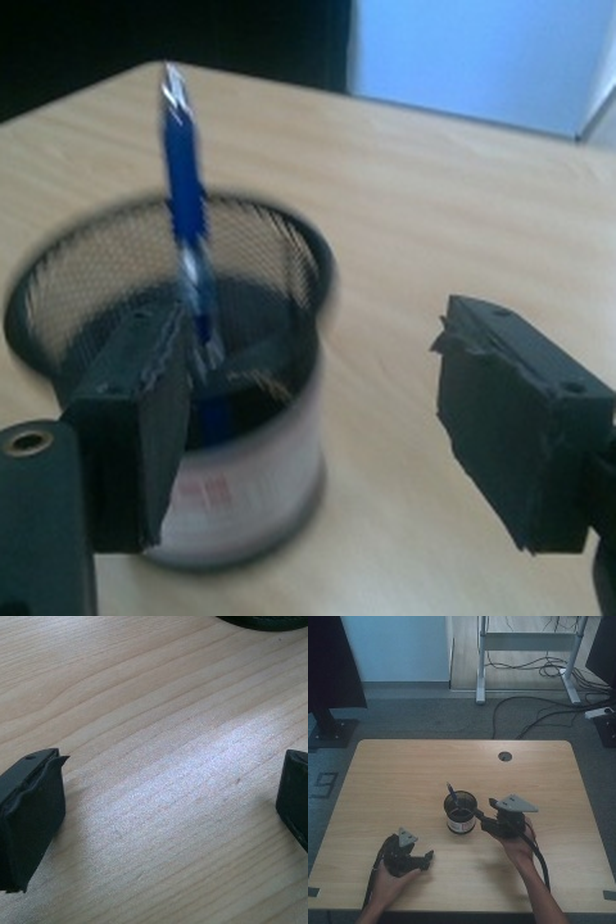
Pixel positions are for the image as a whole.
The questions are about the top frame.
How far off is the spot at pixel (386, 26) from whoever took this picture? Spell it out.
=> One hundred seventy-eight centimetres
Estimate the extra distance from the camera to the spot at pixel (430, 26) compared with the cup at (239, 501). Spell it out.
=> One hundred fifty-four centimetres
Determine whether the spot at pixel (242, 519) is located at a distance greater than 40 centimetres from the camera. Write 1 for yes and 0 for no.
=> 0
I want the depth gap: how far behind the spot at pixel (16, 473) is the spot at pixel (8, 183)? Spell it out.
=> Thirty-four centimetres
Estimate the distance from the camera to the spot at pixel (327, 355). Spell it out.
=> Twenty-six centimetres
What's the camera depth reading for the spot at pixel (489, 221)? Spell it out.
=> Thirty-four centimetres
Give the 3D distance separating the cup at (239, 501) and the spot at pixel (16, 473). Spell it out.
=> Eleven centimetres
